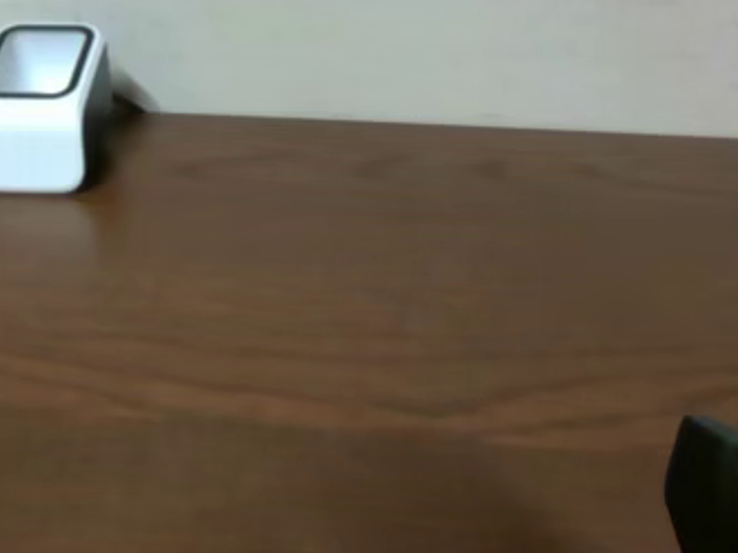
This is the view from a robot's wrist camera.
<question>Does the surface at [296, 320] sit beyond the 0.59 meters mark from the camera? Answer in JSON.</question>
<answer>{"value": false}</answer>
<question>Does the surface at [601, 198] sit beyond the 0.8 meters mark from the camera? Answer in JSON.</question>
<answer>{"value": false}</answer>
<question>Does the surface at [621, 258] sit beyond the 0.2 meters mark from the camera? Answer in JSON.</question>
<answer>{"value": true}</answer>
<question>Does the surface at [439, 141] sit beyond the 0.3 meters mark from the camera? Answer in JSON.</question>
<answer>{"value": true}</answer>
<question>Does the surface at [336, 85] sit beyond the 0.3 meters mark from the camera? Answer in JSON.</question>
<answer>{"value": true}</answer>
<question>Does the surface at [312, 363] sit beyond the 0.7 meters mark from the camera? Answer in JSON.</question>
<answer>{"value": false}</answer>
